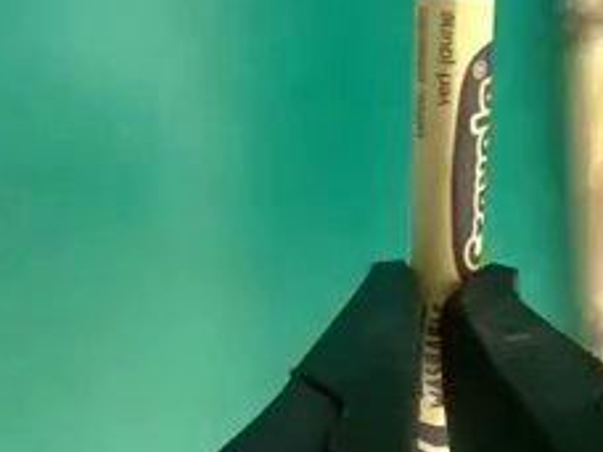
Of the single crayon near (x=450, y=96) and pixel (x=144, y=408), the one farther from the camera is pixel (x=144, y=408).
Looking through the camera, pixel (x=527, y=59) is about 15.6 centimeters away.
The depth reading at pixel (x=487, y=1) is 8.8 centimeters.
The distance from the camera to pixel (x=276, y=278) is 16.6 centimeters.
